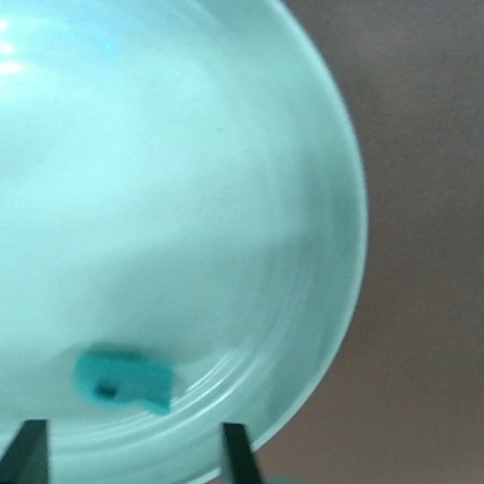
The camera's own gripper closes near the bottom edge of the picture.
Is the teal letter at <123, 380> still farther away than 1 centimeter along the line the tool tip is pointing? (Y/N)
Y
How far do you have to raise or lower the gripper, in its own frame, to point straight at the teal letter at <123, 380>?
up 0.8 inches
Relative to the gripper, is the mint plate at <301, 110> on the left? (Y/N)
N
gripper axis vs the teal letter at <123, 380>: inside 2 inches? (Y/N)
Y
